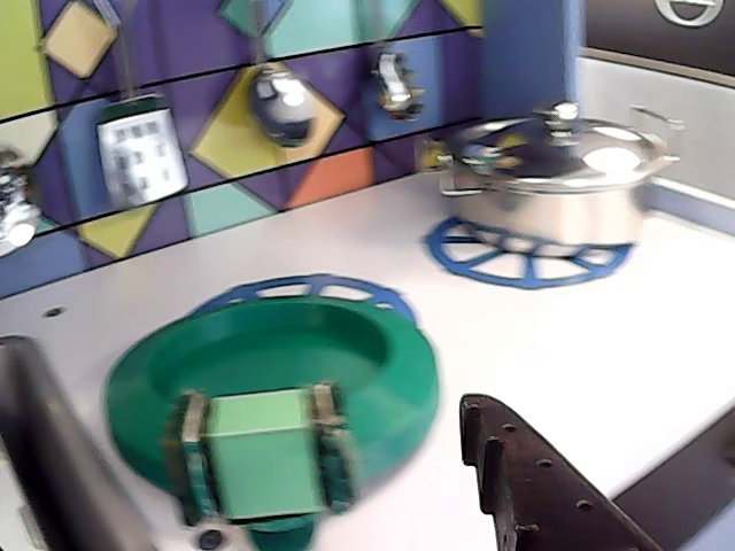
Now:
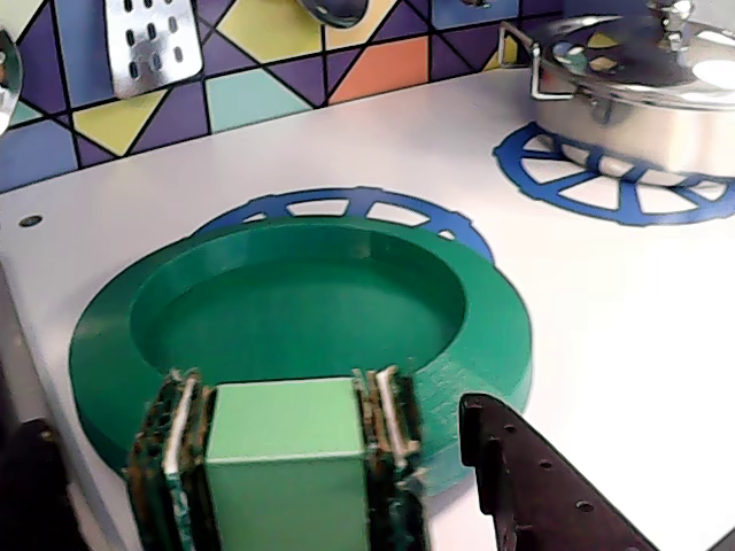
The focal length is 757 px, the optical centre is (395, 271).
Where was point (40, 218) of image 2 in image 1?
[62, 309]
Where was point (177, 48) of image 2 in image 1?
[166, 169]
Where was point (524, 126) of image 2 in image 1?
[446, 217]
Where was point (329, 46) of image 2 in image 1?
[286, 161]
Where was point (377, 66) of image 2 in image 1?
[326, 174]
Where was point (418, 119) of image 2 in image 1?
[363, 217]
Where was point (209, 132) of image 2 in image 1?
[192, 236]
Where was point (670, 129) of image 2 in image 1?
[559, 211]
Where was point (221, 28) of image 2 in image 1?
[198, 151]
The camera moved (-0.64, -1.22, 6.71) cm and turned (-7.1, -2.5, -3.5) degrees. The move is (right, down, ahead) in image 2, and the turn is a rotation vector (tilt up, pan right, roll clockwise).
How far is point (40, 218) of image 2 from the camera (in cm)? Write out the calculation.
Same point in image 1: (62, 309)
Lens distortion: too large to triangulate
Depth by eye ≈ 26.8 cm
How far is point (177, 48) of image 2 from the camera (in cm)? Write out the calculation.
Same point in image 1: (166, 169)
Lens distortion: small
With the camera's turn undone = (166, 169) rotated by (7.1, 2.5, 3.5) degrees = (206, 60)
Shift in x = 206 - 177 = 29 px
Pixels from centre = 206 - 395 = -189 px
Depth = (focal length · move right - pixels from centre · move ahead) / shift = (757 · (-0.64) - (-189) · 6.71) / 29 = (-484.48 - (-1268.19)) / 29 = 783.71 / 29 = 27.0 cm
